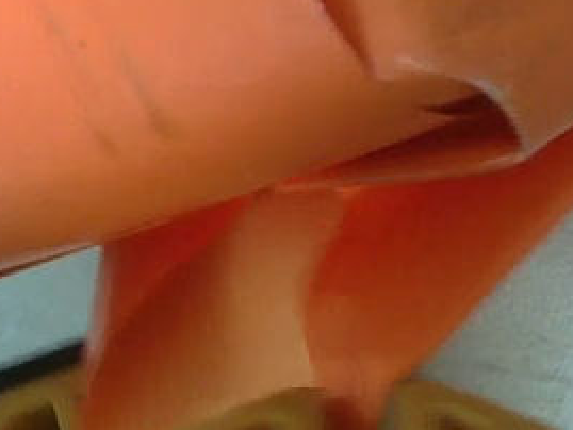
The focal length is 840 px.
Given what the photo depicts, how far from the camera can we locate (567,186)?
9.0 cm

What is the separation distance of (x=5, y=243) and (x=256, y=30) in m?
0.05

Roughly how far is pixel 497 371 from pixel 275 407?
2.45 inches

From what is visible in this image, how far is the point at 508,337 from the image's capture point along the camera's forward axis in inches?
5.29

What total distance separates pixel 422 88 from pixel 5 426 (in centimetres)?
11.0

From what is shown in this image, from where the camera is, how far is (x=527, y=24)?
0.205 ft

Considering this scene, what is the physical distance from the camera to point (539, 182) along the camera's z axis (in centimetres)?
9.3

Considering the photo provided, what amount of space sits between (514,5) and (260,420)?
0.154 ft

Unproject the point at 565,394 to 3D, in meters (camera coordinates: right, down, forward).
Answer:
(0.043, 0.028, 0.130)

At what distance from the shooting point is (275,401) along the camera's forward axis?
0.09 m

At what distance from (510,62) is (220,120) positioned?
25 millimetres

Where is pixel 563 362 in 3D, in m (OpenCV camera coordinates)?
(0.043, 0.023, 0.128)

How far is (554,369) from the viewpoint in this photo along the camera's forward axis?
0.13 metres

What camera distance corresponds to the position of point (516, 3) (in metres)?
0.06

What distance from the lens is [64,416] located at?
0.479 ft

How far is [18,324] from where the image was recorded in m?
0.26

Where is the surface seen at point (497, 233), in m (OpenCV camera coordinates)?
(0.024, 0.002, 0.095)
